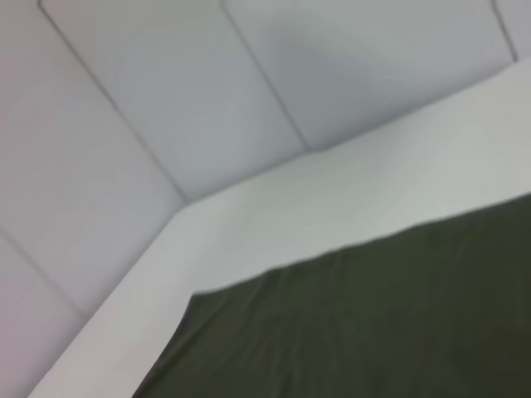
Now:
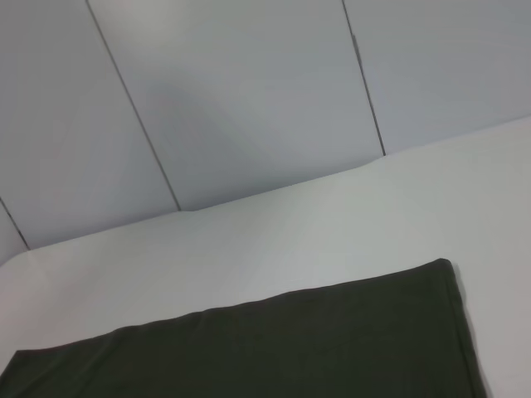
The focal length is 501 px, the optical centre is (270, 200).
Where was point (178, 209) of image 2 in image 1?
[308, 150]
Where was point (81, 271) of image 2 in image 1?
[231, 220]
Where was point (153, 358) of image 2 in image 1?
[300, 293]
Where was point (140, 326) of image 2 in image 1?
[286, 266]
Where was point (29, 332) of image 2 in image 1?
[199, 277]
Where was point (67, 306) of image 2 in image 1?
[225, 252]
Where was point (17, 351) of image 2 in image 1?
[193, 294]
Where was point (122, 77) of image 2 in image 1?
[234, 36]
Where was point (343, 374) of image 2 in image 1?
[472, 299]
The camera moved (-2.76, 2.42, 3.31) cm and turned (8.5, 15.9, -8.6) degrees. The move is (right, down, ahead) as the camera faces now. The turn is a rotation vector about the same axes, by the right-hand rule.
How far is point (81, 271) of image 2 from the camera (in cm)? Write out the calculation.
In image 1: (231, 220)
Lens distortion: small
Corrected for the turn = (231, 220) rotated by (-8.5, -15.9, 8.6) degrees = (74, 282)
Shift in y = 282 - 271 = 11 px
Pixels from centre = 282 - 200 = 82 px
Depth = (focal length * move down - pixels from centre * move ahead) / shift = (501 * 2.42 - 82 * 3.31) / 11 = (1212.42 - 271.42) / 11 = 941 / 11 = 85.5 cm
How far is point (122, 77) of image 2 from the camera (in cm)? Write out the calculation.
In image 1: (234, 36)
Lens distortion: small
Corrected for the turn = (234, 36) rotated by (-8.5, -15.9, 8.6) degrees = (113, 95)
Shift in y = 95 - 77 = 18 px
Pixels from centre = 95 - 200 = -105 px
Depth = (focal length * move down - pixels from centre * move ahead) / shift = (501 * 2.42 - (-105) * 3.31) / 18 = (1212.42 - (-347.55)) / 18 = 1559.97 / 18 = 86.7 cm
